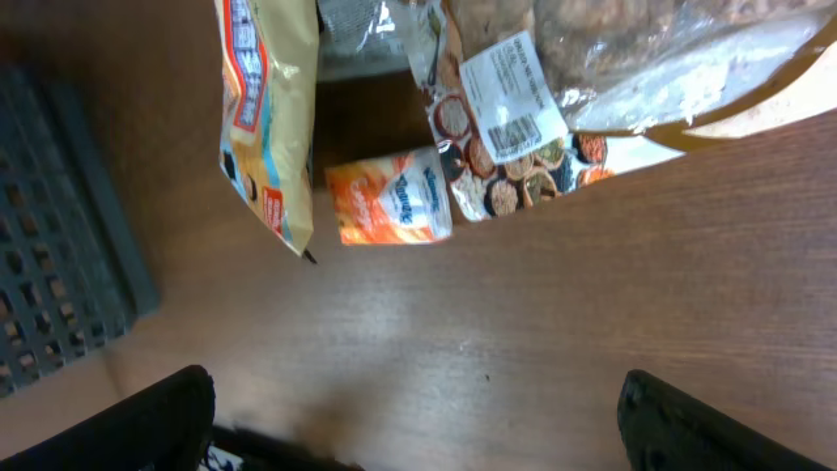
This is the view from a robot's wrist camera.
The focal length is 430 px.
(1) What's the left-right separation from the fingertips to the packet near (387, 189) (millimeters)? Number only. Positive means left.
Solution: +16
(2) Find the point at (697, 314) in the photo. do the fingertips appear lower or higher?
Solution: lower
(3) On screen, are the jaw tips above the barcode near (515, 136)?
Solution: no
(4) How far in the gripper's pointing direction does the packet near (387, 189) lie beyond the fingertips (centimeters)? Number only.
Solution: 15.5
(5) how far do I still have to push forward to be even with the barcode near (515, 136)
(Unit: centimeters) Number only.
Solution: 12.3
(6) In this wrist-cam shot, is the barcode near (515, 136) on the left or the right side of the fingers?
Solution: right
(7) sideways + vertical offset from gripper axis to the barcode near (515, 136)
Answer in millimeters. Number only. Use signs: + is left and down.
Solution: (-45, -31)
